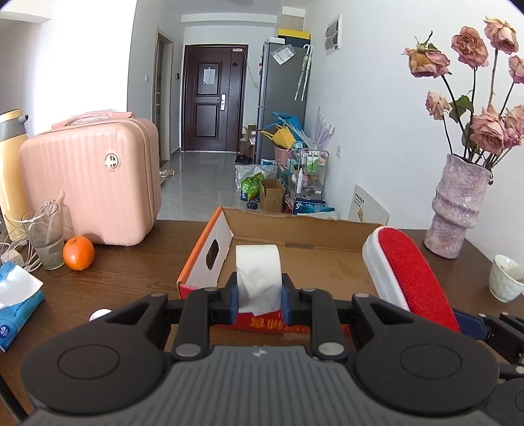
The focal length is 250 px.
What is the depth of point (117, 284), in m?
0.34
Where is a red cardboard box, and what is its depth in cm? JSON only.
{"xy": [321, 253], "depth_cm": 46.8}
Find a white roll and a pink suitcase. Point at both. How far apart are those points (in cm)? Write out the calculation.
White roll: at (259, 272), depth ≈ 13.1 cm
Pink suitcase: at (101, 157), depth ≈ 33.1 cm
Gap across the image ≈ 29.1 cm
Depth gap = 33.1 − 13.1 = 20.0 cm
Total distance = √(gap across the image² + depth gap²) = √(29.1² + 20.0²) = 35.3 cm
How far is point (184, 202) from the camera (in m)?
2.49
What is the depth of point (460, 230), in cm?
43.4
